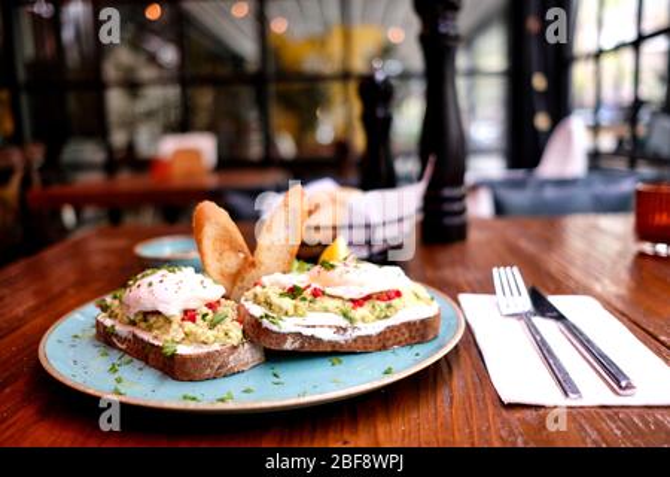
line length the silver fork at (526, 313) to the sliced bread crust at (343, 345):
0.174 metres
line length the avocado toast at (340, 309) to the silver knife at (584, 345):
0.164 metres
line length the blue ceramic plate at (241, 388) to the tall pepper grinder at (377, 131):
0.530 metres
line length point (441, 108) to point (33, 380):
0.566 metres
line length point (198, 286) to point (371, 333):
0.113 metres
depth reading for the silver knife:
0.651 metres
camera proximity the tall pepper grinder at (377, 131) vs the avocado toast at (340, 309):
The avocado toast
